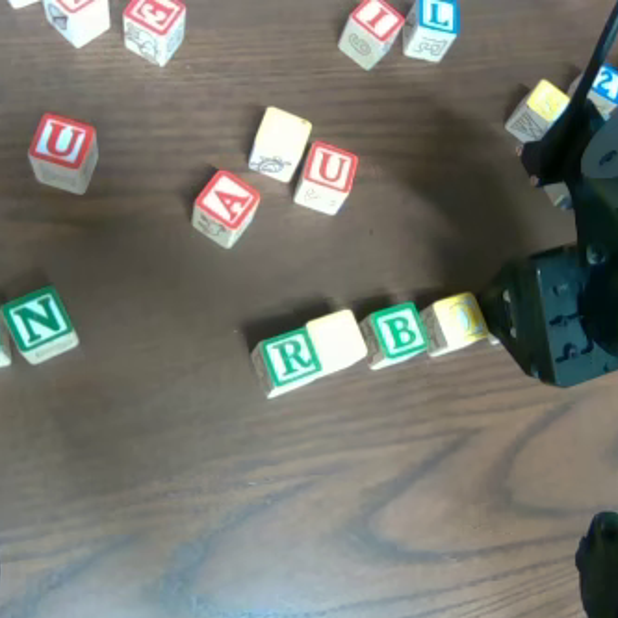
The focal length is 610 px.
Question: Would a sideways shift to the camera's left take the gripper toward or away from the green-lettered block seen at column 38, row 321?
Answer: toward

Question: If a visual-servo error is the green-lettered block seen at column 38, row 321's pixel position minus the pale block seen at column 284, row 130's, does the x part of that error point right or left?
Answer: left

